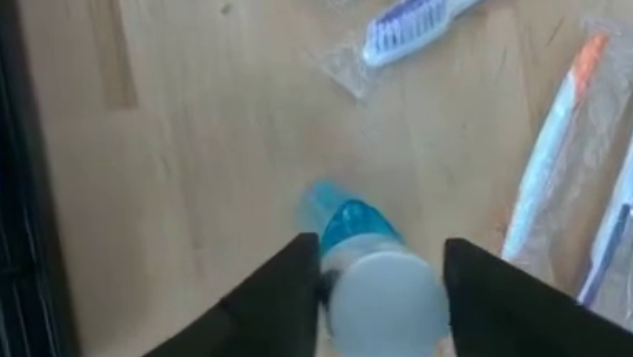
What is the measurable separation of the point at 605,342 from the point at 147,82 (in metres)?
0.154

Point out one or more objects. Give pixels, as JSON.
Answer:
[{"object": "small blue bottle", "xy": [351, 221]}]

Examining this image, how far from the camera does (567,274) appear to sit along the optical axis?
7.27 inches

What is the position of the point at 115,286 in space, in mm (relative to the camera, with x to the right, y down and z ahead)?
(-66, 36, 181)

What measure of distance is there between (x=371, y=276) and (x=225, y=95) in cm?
10.4

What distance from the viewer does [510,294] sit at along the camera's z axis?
77mm

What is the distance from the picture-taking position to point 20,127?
0.173m

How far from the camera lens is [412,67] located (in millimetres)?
180

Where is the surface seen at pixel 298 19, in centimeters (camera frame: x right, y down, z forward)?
(-0.6, -5.3, 17.8)

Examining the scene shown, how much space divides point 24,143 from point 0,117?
10 mm

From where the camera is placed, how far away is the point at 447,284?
3.87 inches

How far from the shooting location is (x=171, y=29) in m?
0.176

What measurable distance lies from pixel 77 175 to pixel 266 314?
0.129 m

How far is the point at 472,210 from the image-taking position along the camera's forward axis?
0.185 meters

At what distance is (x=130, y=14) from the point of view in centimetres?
17.5
